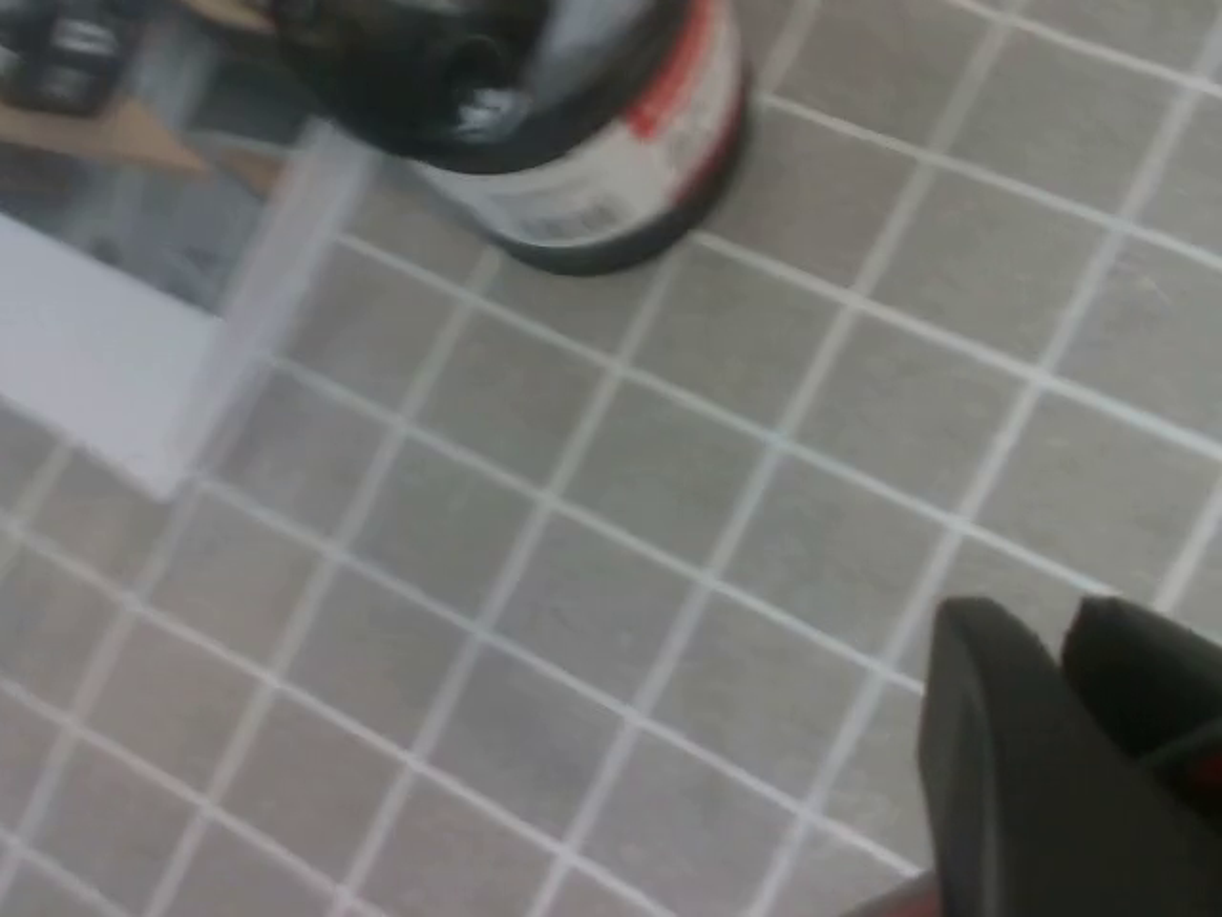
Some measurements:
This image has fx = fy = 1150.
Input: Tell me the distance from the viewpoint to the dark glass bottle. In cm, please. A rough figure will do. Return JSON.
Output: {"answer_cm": 24}
